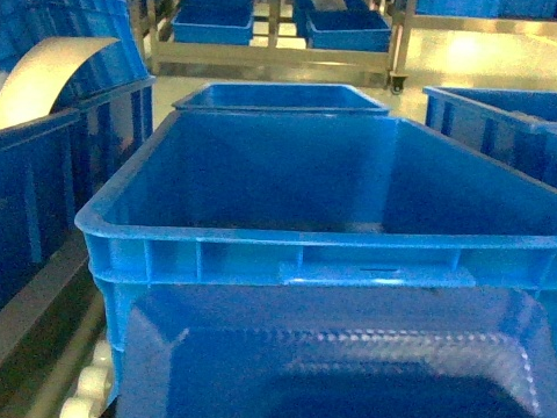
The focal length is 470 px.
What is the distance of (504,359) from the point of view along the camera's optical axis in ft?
0.233

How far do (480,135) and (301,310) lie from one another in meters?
0.802

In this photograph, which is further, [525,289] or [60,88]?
[60,88]

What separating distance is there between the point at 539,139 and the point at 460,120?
0.890 feet

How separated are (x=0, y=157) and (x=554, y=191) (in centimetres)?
46.8

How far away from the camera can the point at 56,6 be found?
0.657m

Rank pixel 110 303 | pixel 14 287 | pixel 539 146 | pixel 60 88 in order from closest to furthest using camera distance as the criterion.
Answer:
pixel 110 303, pixel 14 287, pixel 60 88, pixel 539 146

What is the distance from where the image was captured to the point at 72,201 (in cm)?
60.3

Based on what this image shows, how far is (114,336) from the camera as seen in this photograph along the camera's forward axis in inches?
10.76

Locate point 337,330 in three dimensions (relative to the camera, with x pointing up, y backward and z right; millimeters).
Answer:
(-19, -74, 9)

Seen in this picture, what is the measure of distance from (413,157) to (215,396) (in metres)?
0.555

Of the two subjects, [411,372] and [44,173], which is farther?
[44,173]

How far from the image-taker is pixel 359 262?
0.819ft

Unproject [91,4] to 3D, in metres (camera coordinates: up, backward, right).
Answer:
(0.344, -0.791, -0.314)

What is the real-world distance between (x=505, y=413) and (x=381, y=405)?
0.69 inches

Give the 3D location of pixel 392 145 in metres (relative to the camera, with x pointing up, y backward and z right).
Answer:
(0.085, -0.646, 0.155)

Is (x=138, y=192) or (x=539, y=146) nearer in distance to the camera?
(x=138, y=192)

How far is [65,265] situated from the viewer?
0.494 metres

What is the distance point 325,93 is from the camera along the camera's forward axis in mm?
1063

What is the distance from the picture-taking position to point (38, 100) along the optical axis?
1.801 ft

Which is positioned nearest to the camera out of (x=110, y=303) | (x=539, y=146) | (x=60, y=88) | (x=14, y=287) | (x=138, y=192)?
(x=110, y=303)

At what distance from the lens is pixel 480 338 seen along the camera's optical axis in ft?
0.241

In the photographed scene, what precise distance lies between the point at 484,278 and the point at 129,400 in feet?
0.765
